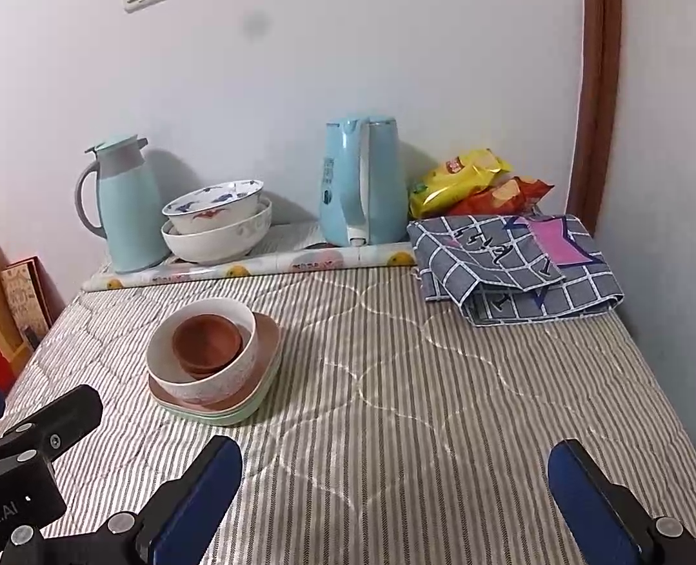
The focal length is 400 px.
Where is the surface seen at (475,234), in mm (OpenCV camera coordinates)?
(175, -69, 531)

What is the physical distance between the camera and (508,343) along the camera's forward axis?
0.430 metres

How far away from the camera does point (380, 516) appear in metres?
0.277

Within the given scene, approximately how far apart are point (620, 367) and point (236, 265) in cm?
54.8

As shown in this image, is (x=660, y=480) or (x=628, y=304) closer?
(x=660, y=480)

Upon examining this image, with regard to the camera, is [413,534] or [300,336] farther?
[300,336]

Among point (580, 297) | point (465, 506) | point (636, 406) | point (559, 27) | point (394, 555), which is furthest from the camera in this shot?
point (559, 27)

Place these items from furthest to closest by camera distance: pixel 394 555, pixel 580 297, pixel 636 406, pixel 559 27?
pixel 559 27 > pixel 580 297 > pixel 636 406 > pixel 394 555

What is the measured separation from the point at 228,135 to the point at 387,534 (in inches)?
26.67

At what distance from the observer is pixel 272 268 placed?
1.934 feet

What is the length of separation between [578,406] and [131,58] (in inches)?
35.38

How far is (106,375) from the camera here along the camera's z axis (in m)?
0.452

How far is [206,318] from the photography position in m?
0.406

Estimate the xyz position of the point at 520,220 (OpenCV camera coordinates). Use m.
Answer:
(0.243, -0.094, 0.526)

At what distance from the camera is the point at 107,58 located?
583mm

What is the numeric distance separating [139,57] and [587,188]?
0.901m

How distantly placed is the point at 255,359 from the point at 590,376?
360 mm

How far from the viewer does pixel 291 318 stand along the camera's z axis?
50.8cm

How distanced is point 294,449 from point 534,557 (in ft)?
0.756

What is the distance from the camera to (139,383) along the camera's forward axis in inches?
17.13

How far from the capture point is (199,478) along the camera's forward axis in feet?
0.300

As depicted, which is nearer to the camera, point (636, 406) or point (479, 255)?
point (636, 406)

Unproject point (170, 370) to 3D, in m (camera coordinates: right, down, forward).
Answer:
(-0.180, 0.083, 0.365)
